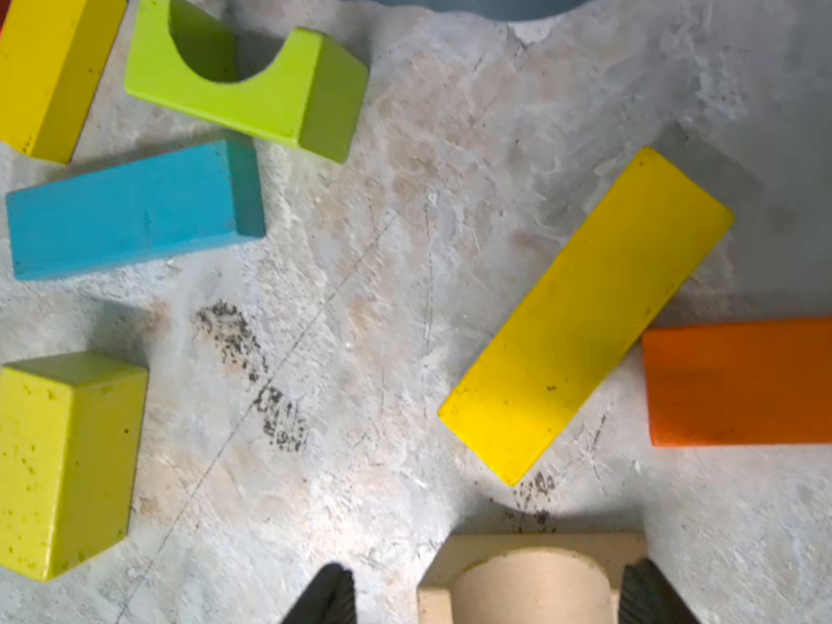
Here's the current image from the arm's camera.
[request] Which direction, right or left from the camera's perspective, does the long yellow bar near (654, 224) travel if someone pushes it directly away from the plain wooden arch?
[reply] right
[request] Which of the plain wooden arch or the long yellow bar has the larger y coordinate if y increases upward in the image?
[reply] the long yellow bar
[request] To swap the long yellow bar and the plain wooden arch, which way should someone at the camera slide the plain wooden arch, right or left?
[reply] right
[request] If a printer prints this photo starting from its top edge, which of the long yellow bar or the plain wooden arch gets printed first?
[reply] the long yellow bar
